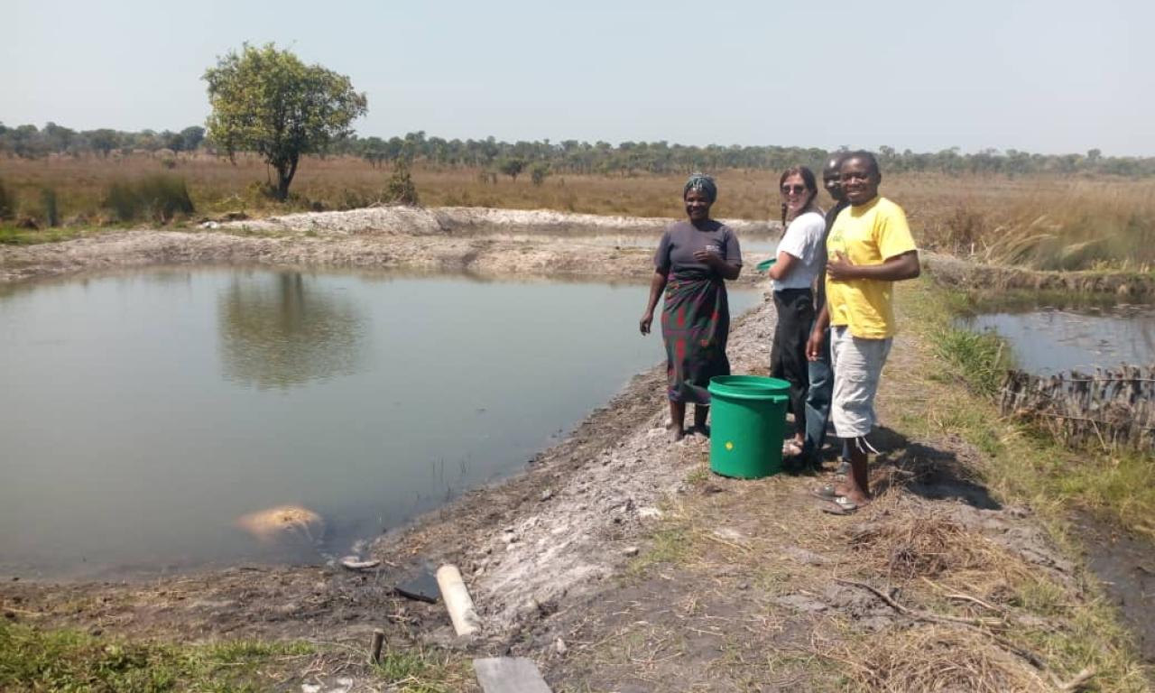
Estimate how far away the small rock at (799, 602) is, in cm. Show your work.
Opposite edges: (776, 598), (828, 608)
Real size ≈ 20.9 cm
Size in the image = √((828 - 776)² + (608 - 598)²) = 53 px
Focal length ≈ 870 px
Depth = focal length × real size / size in the image = 870 × 20.9 / 53 = 343.1 cm
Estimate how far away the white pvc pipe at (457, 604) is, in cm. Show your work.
Opposite edges: (443, 564), (471, 635)
Real size ≈ 36.0 cm
Size in the image = √((471 - 443)² + (635 - 564)²) = 76 px
Depth = focal length × real size / size in the image = 870 × 36.0 / 76 = 412.1 cm
